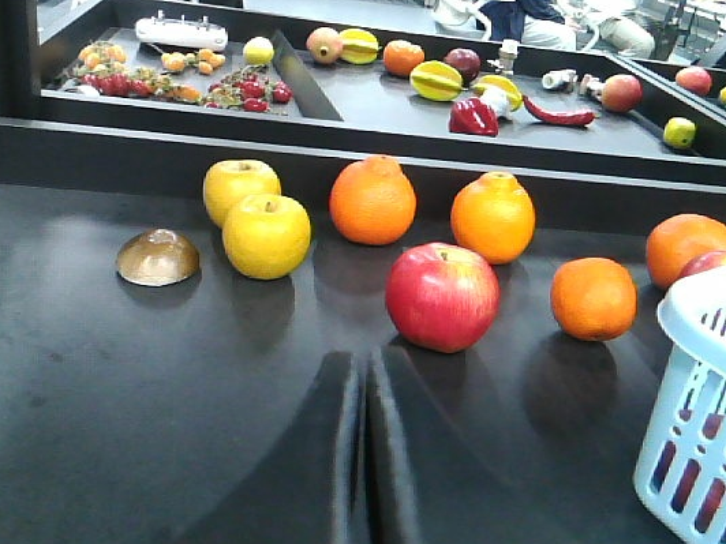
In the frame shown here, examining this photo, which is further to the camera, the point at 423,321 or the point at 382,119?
the point at 382,119

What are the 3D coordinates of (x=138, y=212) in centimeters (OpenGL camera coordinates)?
(-24.3, 6.5, -73.3)

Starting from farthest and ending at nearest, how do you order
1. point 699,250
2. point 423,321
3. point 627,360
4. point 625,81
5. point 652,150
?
point 625,81, point 652,150, point 699,250, point 627,360, point 423,321

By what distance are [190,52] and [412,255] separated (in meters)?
0.934

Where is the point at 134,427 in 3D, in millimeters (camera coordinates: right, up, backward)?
(-152, -103, -460)

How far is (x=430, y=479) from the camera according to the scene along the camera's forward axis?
78 mm

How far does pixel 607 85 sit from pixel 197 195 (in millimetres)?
978

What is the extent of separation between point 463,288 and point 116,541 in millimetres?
303

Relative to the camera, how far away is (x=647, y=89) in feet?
4.639

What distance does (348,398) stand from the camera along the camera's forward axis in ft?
0.318

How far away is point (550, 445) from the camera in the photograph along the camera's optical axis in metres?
0.509

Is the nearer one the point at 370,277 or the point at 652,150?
the point at 370,277

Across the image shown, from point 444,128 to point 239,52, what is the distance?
1.735ft

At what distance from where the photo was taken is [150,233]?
642 mm

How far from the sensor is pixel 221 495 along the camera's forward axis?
42.1cm

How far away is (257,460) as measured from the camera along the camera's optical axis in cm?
45.1

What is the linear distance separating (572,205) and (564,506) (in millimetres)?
473

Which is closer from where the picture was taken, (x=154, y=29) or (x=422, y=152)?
(x=422, y=152)

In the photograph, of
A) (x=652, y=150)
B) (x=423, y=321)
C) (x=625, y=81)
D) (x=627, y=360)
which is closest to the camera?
(x=423, y=321)

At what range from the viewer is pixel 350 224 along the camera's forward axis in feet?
2.363

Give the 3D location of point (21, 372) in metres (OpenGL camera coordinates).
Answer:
(-0.241, -0.071, -0.487)

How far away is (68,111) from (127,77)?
274mm

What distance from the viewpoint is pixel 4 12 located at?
712mm
